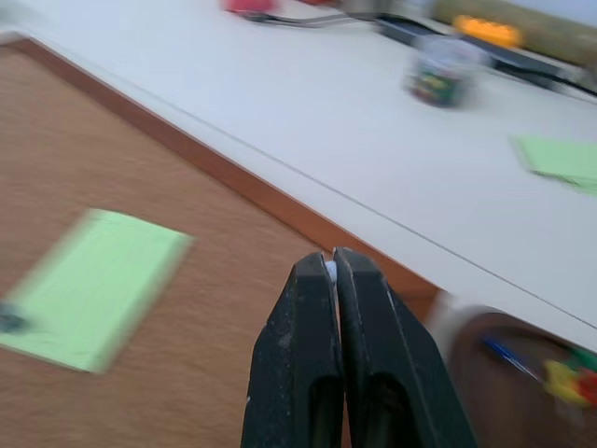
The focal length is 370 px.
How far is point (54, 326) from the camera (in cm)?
14.5
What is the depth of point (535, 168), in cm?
28.1
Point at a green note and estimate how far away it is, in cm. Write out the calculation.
Location: (81, 302)
Opposite edges: (39, 356), (136, 218)
Apparent size = √((136 − 39)² + (356 − 218)²) = 169 px
True size ≈ 7.3 cm
Depth = focal length × true size ÷ apparent size = 370 × 7.3 ÷ 169 = 16.0 cm
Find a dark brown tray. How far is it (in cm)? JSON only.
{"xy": [513, 414], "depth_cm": 14.5}
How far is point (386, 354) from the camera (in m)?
0.061
